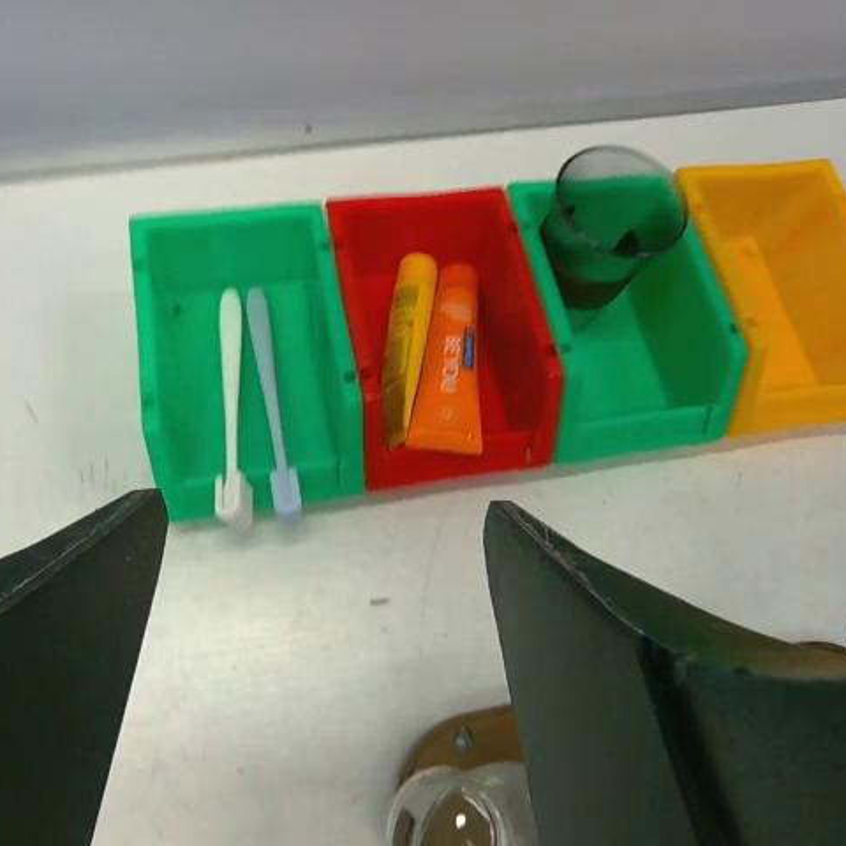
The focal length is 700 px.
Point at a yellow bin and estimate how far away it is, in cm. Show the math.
Pixel: (825, 318)
Edges: (779, 164), (829, 422)
Size in pixels = √((829 - 779)² + (422 - 164)²) = 263 px
True size ≈ 18.2 cm
Depth = focal length · true size / size in pixels = 700 · 18.2 / 263 = 48.4 cm
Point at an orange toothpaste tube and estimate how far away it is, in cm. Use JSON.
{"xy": [445, 415], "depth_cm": 42.5}
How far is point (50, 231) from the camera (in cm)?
50.4
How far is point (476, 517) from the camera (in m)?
0.452
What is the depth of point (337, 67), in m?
0.535
